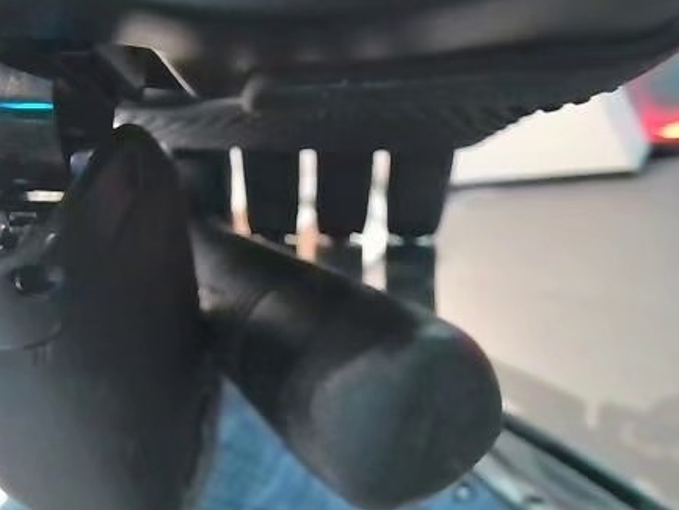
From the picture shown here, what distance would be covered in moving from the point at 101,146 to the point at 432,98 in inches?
1.70

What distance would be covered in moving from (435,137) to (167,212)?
4.3 cm

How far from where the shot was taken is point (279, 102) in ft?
0.207

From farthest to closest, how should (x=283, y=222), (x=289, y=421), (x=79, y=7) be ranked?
(x=283, y=222), (x=289, y=421), (x=79, y=7)

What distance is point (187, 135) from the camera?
8.5cm

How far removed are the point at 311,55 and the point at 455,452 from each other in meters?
0.060

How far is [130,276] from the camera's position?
0.061m

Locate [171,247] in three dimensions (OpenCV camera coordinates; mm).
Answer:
(-25, -1, 69)

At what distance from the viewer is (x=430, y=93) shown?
6.7 cm

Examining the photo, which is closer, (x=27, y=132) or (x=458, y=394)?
(x=27, y=132)

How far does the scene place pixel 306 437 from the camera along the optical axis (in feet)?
0.219

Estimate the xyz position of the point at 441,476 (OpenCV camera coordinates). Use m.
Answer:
(0.016, 0.034, 0.072)

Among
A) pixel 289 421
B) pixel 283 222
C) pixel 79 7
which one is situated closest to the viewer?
pixel 79 7

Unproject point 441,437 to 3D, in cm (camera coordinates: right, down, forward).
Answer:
(1.6, 2.8, 7.1)

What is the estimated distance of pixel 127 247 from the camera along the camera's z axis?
59mm

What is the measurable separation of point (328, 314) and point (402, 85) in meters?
0.032

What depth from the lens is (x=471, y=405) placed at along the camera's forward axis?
7.5 centimetres

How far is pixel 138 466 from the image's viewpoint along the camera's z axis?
2.54 inches

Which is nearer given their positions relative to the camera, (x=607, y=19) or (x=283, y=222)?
(x=607, y=19)

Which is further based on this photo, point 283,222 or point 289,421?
point 283,222

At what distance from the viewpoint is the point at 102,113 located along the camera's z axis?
0.059 metres

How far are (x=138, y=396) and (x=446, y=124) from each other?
6.0 centimetres
